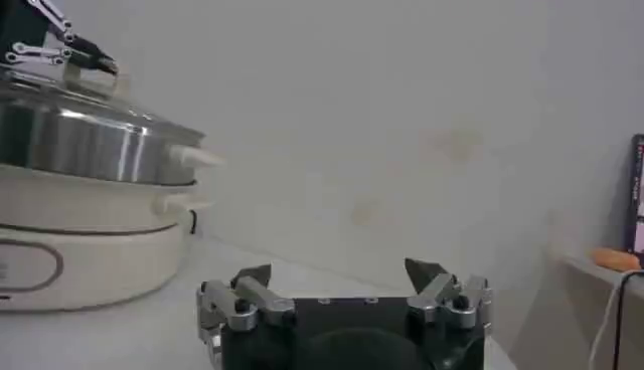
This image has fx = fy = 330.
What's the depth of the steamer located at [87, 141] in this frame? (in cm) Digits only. 32.2
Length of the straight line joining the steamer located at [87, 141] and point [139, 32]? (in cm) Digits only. 54.8
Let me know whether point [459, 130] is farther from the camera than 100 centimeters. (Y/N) N
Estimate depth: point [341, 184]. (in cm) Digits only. 69.3
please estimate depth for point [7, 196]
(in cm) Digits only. 30.5
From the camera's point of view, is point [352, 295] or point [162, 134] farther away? point [352, 295]
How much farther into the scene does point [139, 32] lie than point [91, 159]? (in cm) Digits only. 40.9
